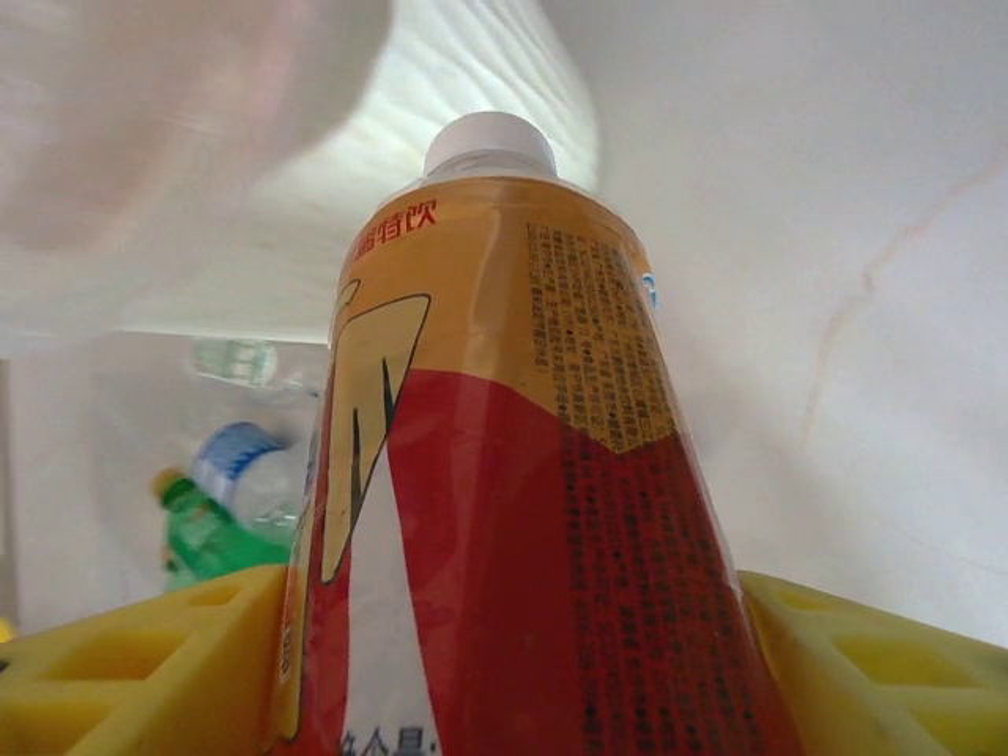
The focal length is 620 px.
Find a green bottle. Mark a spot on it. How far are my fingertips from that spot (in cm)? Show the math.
Where the fingertips would meet: at (509, 599), depth ~ 9.4 cm
Green bottle: at (208, 544), depth ~ 42.3 cm
Ahead = object depth - fingertip depth = 42.3 - 9.4 = 32.9 cm
Right of the fingertips ~ -20.2 cm
Down from the fingertips ~ 8.1 cm
Straight-line distance = sqrt(ahead**2 + right**2 + down**2) = sqrt(32.9**2 + (-20.2)**2 + 8.1**2) = 39.4 cm
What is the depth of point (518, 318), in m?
0.08
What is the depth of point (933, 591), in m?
0.27
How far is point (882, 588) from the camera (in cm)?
27.8
